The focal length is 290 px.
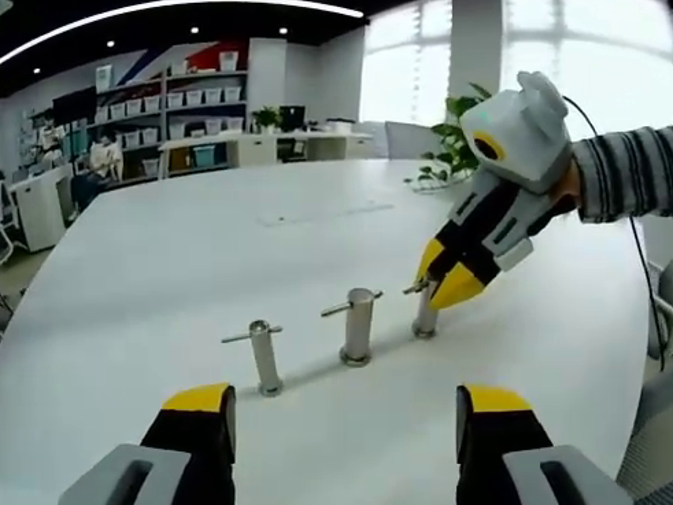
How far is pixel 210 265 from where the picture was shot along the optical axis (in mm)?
368

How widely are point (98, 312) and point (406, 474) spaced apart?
352mm

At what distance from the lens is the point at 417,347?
0.25 m

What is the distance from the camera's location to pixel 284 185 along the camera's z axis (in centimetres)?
78.3

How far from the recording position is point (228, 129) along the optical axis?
421.0 cm

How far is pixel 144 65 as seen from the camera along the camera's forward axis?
3297mm

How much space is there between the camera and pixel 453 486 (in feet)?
0.42

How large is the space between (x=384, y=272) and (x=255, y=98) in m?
4.94

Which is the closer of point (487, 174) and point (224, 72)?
point (487, 174)

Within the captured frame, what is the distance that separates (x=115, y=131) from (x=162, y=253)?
489.9 centimetres

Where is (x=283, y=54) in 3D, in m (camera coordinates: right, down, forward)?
(-0.949, -3.530, 4.237)

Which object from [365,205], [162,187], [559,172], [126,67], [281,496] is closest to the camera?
[281,496]

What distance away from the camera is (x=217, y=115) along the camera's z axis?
13.443 feet

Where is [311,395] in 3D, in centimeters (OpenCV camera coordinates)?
(-1.9, 10.7, 19.9)

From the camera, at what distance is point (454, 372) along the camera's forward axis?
0.725 feet

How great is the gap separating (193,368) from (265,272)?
16.8cm

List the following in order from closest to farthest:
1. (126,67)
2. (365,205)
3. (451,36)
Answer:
(365,205) < (451,36) < (126,67)

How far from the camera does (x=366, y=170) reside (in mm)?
1041

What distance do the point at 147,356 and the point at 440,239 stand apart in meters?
0.29

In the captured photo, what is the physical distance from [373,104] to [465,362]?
13.855ft

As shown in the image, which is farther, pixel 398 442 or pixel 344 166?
pixel 344 166

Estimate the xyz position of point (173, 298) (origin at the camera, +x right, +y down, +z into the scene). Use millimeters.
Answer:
(-189, 52, 295)

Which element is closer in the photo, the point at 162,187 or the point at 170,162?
the point at 162,187
